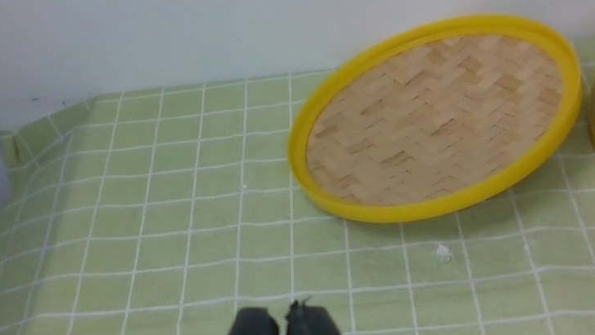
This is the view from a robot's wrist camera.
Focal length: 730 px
Can you see whether pixel (175, 189) or pixel (62, 332) is farther from the camera?

pixel (175, 189)

Checking: how far is pixel (50, 6) from my camera right now? A rough figure will do.

approximately 74 cm

I'd like to know which is nearer the camera: pixel (247, 330) or pixel (51, 204).

pixel (247, 330)

Estimate the distance between the camera and pixel (566, 213). A rough figure will do.

approximately 62 cm

is pixel (6, 257) further away than 100 cm from cam
Answer yes or no.

no

In the actual world, pixel (62, 332) is how far from pixel (566, 213)? A rough figure will do.

approximately 43 cm

Report the point-to-point distance between pixel (175, 189) and pixel (51, 204). A rough figure will do.

approximately 13 cm

